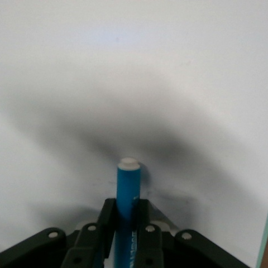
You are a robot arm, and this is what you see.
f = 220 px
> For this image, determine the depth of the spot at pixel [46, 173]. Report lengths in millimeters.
161 millimeters
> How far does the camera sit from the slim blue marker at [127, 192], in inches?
5.6 inches
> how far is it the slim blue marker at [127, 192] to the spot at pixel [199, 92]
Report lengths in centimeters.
8.3 centimeters
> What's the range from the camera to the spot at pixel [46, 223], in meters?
0.166 meters
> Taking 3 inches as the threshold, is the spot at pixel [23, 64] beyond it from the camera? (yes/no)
yes
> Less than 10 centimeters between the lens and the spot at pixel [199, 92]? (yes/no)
no
